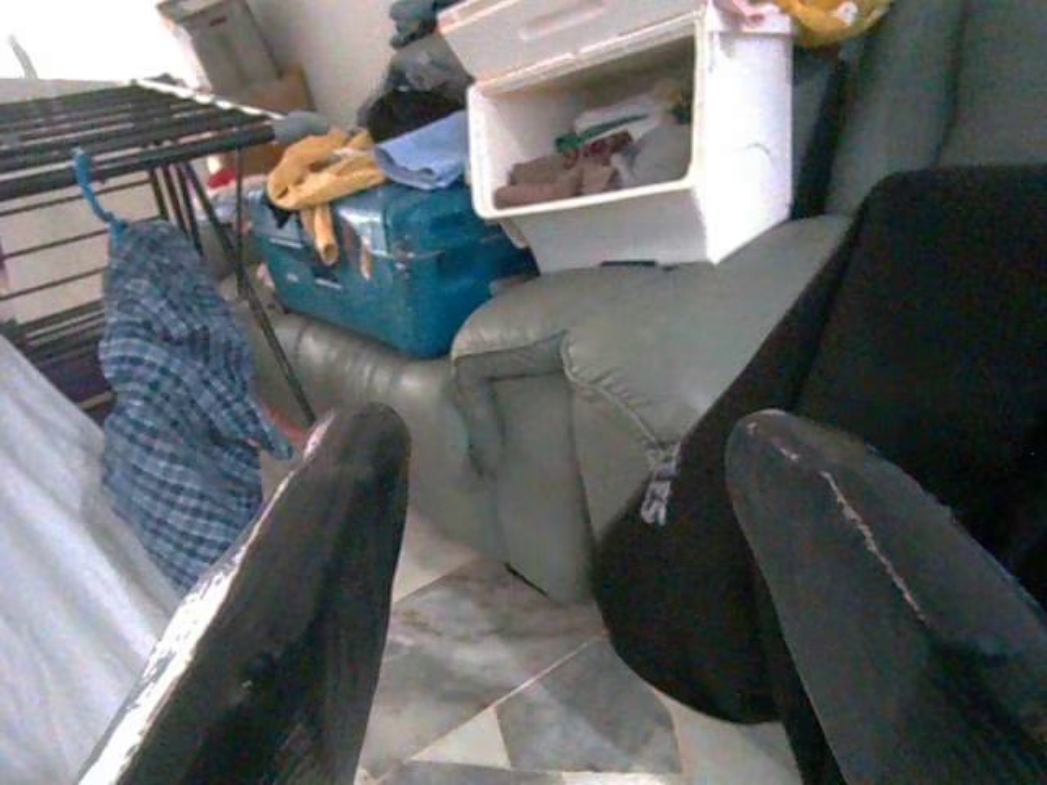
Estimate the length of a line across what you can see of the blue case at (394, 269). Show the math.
True span ≈ 24.6 cm
Edge pixels: (388, 183), (400, 348)
Apparent span = √((400 - 388)² + (348 - 183)²) = 165 px
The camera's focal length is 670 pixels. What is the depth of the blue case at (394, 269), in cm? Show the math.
Depth = focal length · true span / apparent span = 670 · 24.6 / 165 = 99.9 cm
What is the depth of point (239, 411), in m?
0.699
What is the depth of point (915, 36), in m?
0.914
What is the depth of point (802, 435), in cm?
8.4
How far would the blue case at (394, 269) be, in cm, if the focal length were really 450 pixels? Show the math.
Depth = focal length · true span / apparent span = 450 · 24.6 / 165 = 67.1 cm
